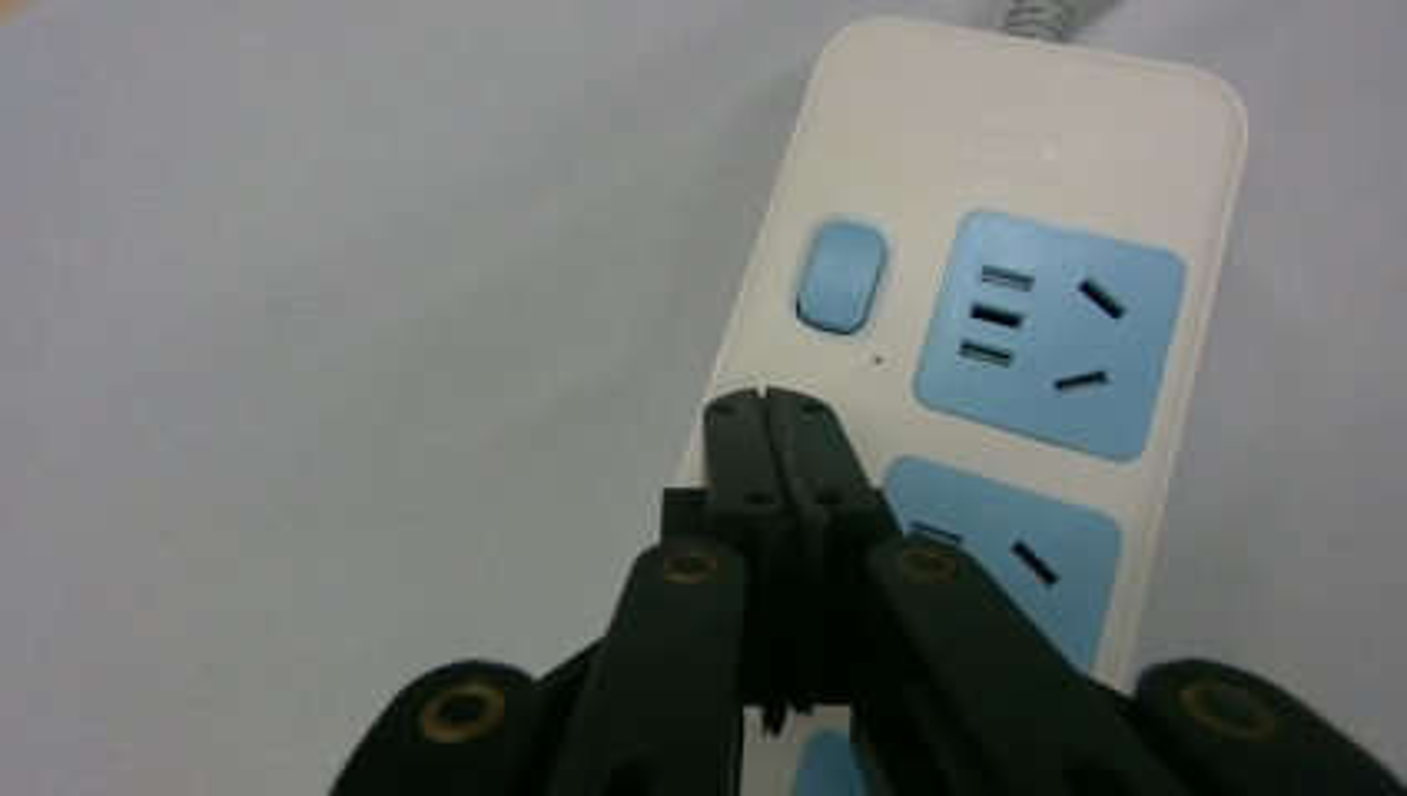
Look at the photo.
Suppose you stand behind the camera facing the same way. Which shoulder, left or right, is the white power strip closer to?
right
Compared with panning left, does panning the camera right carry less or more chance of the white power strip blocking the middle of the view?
more
